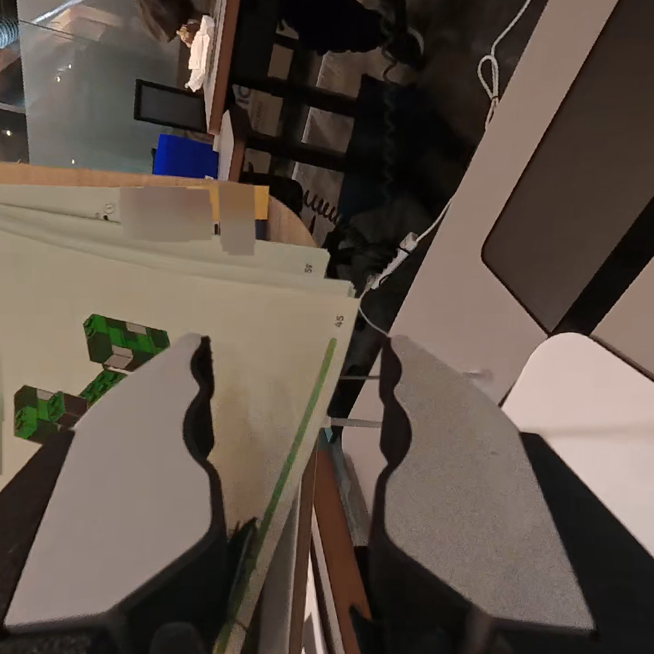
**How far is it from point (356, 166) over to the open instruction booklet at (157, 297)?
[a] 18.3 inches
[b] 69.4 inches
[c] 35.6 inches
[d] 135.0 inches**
[b] 69.4 inches

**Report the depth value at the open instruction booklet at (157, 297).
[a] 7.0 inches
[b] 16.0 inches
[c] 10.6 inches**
[a] 7.0 inches

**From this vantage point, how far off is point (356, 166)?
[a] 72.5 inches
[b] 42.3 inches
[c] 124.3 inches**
[a] 72.5 inches

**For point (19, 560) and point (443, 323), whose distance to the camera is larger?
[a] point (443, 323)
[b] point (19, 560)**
[a] point (443, 323)

